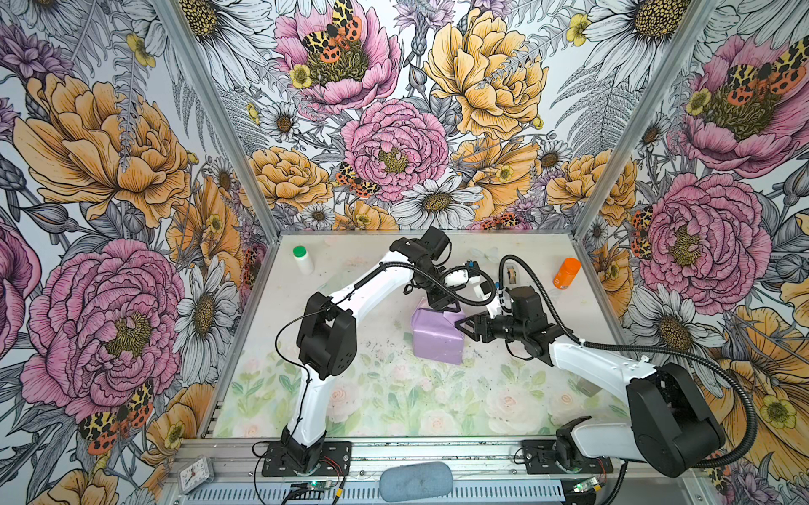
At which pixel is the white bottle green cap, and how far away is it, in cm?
(302, 257), 105.5 cm
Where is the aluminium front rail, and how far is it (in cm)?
(197, 458), 73.3 cm
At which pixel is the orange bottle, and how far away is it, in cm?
(568, 270), 101.8 cm
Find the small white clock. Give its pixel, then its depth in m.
(199, 473), 0.715 m
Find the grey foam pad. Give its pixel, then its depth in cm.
(427, 479), 69.7 cm
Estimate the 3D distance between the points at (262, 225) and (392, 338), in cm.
67.2
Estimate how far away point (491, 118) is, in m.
0.953
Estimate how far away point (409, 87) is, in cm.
89.0
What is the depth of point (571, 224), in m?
1.276
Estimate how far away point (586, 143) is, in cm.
101.7
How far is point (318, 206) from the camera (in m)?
1.195
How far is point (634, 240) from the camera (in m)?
0.987
